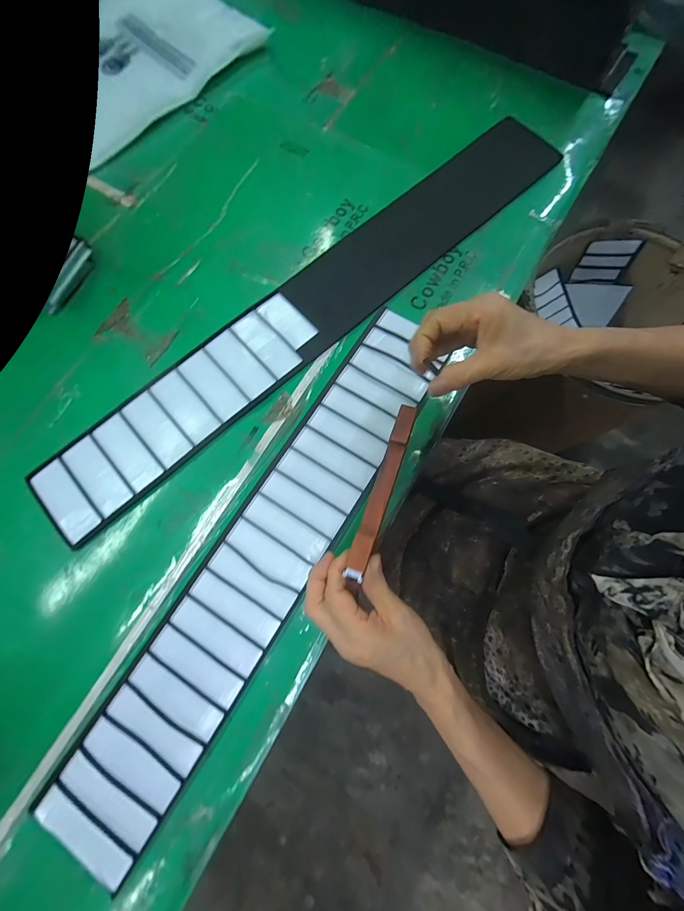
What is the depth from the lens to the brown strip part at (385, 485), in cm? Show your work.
Opposite edges: (412, 406), (349, 583)
Physical size across the view ≈ 15.5 cm
Apparent size = √((412 − 349)² + (583 − 406)²) = 188 px
Focal length ≈ 330 px
Distance from the camera = focal length × physical size / apparent size = 330 × 15.5 / 188 = 27.2 cm
